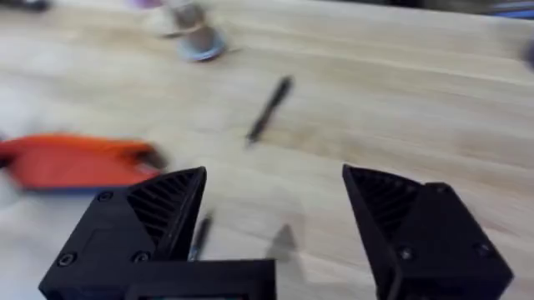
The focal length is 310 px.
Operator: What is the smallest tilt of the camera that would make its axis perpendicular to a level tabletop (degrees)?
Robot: 25
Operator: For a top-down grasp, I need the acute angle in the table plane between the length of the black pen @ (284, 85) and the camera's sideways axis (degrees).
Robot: 60
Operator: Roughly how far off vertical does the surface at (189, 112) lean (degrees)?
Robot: 90
